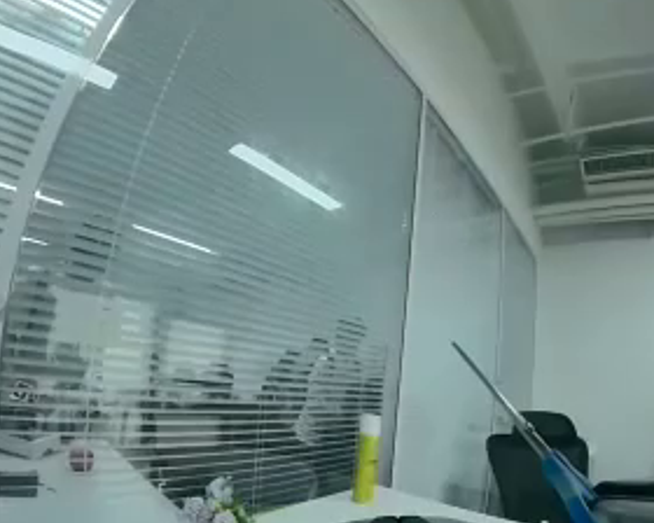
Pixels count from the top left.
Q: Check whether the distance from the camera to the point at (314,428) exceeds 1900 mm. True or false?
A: false
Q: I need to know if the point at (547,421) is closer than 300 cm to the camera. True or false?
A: true
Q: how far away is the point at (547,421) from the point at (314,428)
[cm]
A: 113.0
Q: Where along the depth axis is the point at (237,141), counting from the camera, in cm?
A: 81.4
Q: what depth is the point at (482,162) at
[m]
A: 1.915
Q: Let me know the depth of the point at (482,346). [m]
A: 1.692
